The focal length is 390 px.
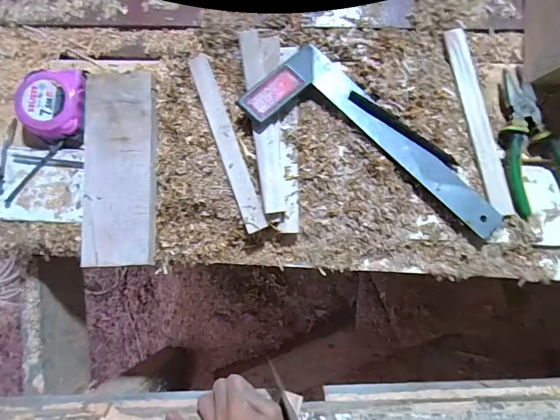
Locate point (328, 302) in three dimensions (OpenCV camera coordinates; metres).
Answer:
(0.109, 0.209, 0.876)

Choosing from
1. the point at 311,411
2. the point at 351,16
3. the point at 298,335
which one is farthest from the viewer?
the point at 298,335

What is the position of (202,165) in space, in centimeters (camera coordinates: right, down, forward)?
(-8.9, -5.2, 44.8)

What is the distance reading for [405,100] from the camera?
45.3 centimetres

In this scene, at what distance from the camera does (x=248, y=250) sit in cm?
46.0

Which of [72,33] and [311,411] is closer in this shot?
[311,411]

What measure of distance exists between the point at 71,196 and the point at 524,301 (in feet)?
2.761

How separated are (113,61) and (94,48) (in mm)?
27

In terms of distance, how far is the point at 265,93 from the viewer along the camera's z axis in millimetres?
440

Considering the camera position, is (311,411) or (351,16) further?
(351,16)

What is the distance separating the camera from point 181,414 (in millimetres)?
425

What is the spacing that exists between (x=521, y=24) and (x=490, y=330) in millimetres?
617

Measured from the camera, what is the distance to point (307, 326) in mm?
874

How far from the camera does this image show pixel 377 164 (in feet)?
1.486

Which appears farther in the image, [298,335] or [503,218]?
[298,335]

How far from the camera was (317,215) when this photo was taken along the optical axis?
442mm

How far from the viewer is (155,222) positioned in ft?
1.469

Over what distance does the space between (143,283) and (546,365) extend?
3.231 feet

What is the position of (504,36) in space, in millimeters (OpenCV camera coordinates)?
(270, -209, 466)

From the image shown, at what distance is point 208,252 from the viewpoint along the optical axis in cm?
45.5

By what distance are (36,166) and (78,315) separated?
237 mm

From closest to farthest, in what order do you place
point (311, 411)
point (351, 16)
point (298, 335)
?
point (311, 411)
point (351, 16)
point (298, 335)

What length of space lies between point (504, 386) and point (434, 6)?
1.493 ft
